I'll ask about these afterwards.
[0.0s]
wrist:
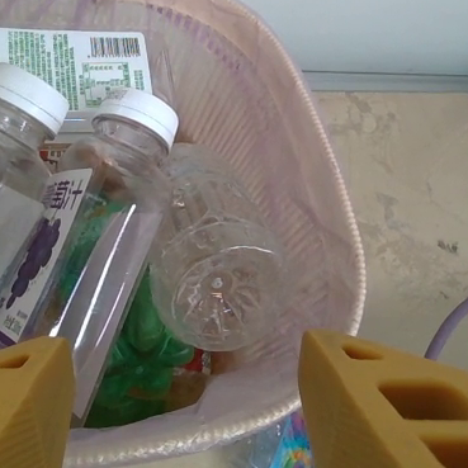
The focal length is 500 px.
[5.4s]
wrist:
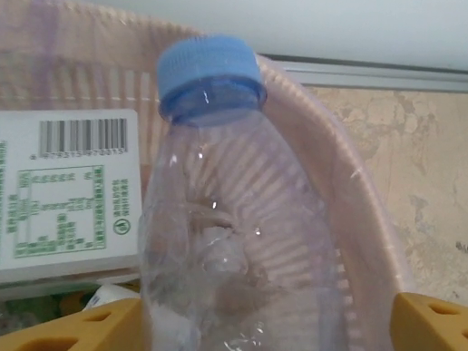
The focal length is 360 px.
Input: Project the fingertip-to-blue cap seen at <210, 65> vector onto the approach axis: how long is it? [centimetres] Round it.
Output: About 4cm.
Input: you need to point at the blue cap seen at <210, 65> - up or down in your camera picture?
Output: Go up to aim at the blue cap seen at <210, 65>.
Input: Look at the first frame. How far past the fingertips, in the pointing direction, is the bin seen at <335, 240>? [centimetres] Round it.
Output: Around 11cm to go.
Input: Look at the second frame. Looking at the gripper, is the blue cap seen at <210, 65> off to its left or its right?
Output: left
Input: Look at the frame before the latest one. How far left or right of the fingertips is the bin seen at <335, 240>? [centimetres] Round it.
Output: Best guess: 7cm right.
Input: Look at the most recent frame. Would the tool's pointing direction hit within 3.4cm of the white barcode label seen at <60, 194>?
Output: No
